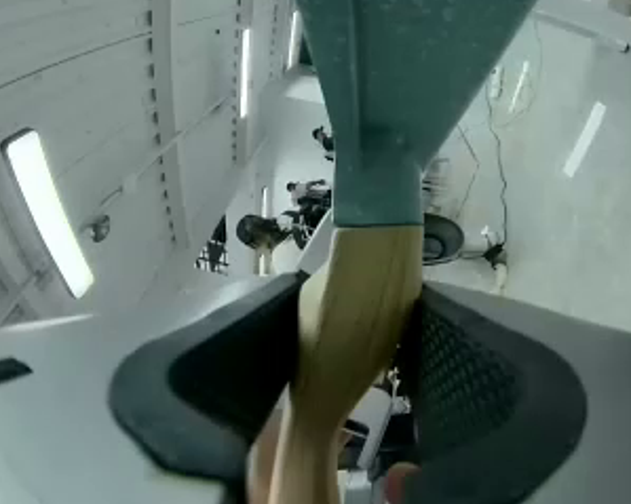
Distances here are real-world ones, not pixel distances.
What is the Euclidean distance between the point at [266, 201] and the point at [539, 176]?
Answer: Straight line: 6.18 meters.
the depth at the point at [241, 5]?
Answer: The camera is 3.61 meters from the point at [241, 5].
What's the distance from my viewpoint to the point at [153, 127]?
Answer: 2.91 meters from the camera.
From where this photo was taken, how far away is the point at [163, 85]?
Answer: The depth is 2.62 meters.
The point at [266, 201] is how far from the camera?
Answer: I'd say 7.13 meters.
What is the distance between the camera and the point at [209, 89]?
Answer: Close to 3.77 meters.
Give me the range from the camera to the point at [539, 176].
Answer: The camera is 1.44 meters from the point at [539, 176].
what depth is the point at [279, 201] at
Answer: It's about 7.09 meters away.
